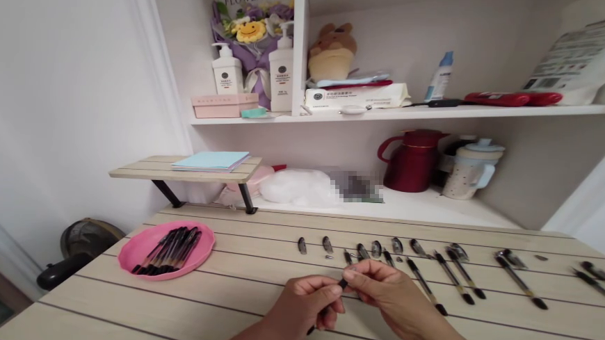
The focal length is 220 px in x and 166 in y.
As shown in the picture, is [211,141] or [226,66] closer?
[226,66]

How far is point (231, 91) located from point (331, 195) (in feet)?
1.791

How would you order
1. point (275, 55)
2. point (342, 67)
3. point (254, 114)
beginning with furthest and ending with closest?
1. point (342, 67)
2. point (275, 55)
3. point (254, 114)

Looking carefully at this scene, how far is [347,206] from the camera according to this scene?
2.364 ft

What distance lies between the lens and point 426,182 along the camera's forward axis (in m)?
0.888

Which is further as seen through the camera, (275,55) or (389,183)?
(389,183)

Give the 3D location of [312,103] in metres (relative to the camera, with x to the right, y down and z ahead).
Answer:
(0.024, -0.264, 0.699)

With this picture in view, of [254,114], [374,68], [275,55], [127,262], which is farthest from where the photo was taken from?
[374,68]

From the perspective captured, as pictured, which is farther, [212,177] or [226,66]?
[226,66]

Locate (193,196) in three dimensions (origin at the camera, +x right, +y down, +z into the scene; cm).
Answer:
(-35.3, 11.6, 65.3)

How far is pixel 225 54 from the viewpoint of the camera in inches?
25.42

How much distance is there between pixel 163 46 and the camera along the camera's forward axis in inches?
17.14

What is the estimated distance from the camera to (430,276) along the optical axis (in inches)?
17.69

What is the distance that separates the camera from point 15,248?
620mm

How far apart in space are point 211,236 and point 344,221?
341 mm

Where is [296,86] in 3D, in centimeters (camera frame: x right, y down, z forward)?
(-1.7, -24.3, 50.2)

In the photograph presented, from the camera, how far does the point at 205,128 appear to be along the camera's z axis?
2.939 ft

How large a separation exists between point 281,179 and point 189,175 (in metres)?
0.367

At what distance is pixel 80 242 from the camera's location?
2.421ft

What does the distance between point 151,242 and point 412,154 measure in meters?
0.847

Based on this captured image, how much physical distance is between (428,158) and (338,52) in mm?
524

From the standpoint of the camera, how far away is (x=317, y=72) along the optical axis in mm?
689

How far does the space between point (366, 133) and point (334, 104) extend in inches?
13.39
